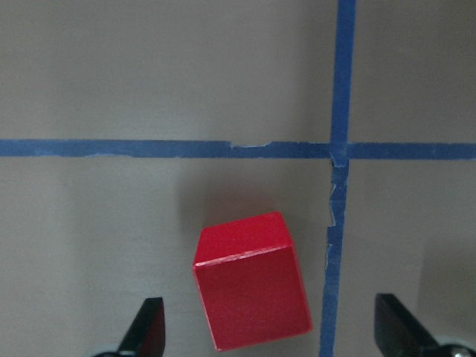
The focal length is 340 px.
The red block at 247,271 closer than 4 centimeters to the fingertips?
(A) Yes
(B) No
(A)
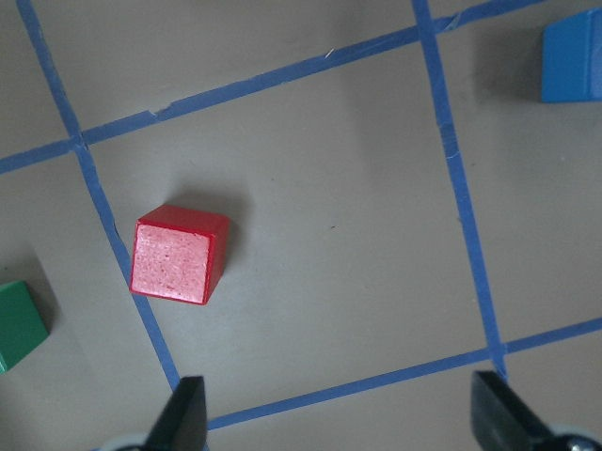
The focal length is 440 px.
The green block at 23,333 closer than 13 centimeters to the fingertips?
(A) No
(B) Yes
(A)
